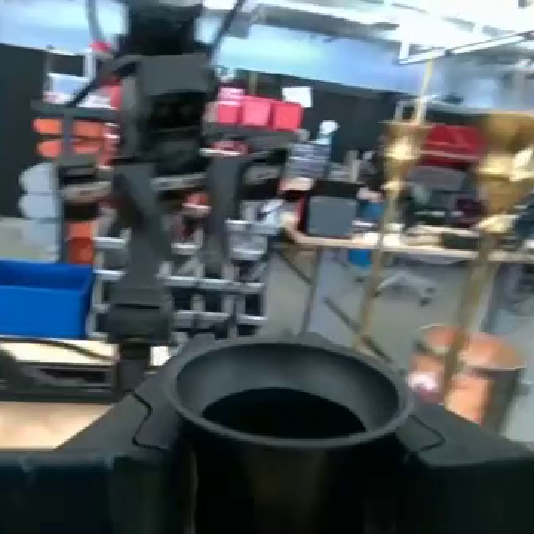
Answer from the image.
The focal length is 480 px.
(1) Where is the brass holder located at (521,132) relative to my fingertips, in my own frame? Roughly is fine. Reply in plain English.
Solution: The move is 11 cm to the right, 4 cm up and 9 cm forward.
